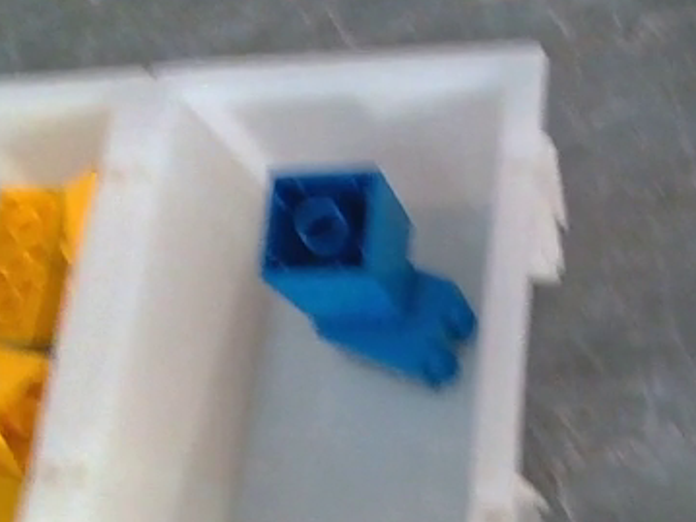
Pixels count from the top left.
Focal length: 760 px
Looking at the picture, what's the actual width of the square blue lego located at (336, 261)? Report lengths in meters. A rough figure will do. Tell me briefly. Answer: About 0.04 metres.
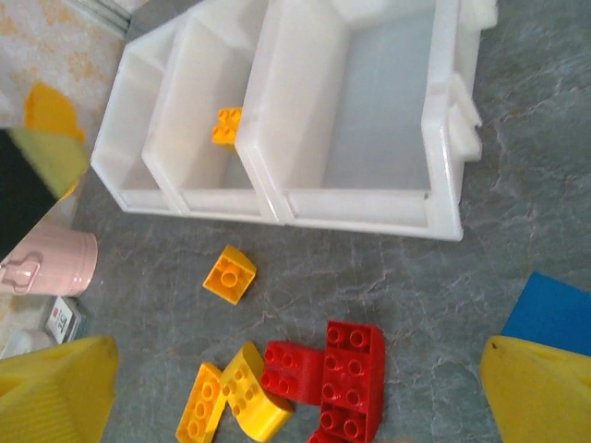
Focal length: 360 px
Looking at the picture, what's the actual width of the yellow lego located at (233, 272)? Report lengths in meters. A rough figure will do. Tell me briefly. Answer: About 0.03 metres.
